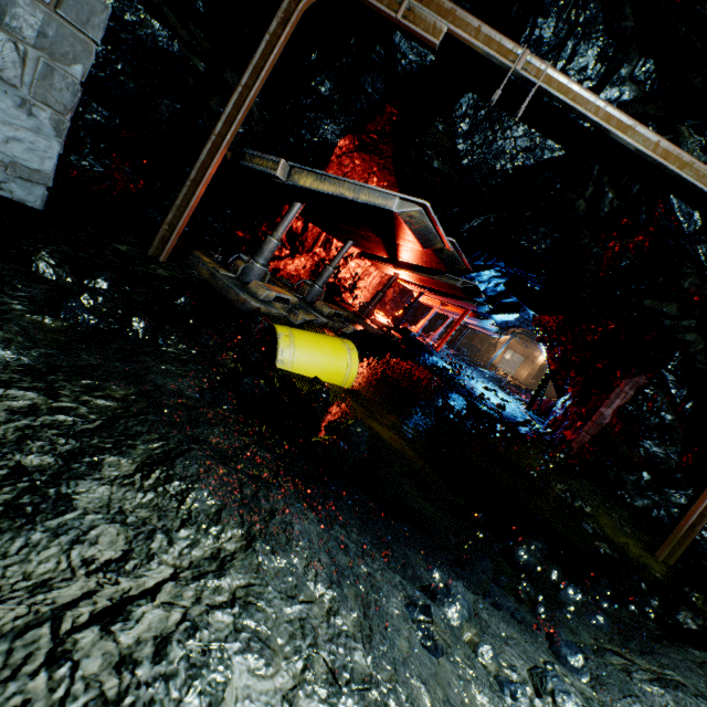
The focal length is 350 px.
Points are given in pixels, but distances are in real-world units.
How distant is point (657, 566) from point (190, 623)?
248 inches

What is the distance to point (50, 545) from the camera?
111cm

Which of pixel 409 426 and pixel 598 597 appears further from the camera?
pixel 409 426

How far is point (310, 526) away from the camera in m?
1.72

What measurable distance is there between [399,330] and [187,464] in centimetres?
1021

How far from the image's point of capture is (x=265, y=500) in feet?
5.64

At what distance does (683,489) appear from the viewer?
5.86 metres

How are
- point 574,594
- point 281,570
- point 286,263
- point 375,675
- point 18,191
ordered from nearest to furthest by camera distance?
point 375,675, point 281,570, point 574,594, point 18,191, point 286,263

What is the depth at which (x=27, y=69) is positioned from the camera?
335 cm

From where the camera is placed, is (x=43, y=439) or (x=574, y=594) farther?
(x=574, y=594)

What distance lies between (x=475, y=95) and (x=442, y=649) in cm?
832

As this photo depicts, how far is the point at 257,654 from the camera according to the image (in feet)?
3.51

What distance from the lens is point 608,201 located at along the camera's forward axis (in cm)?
602

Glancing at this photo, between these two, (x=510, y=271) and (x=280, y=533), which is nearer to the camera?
(x=280, y=533)

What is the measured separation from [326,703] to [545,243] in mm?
8495

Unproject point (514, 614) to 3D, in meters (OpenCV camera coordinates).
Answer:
(1.02, 1.66, 2.24)

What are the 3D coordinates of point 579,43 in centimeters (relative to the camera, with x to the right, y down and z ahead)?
(364, -499, 569)

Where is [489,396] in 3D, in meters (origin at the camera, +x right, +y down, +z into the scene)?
(4.33, 1.35, 11.22)

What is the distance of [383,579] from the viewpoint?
1668 mm

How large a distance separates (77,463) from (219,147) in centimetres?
416

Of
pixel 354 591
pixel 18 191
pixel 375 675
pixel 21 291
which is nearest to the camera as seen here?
pixel 375 675

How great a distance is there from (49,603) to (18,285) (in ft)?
7.38

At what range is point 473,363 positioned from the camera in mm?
22578
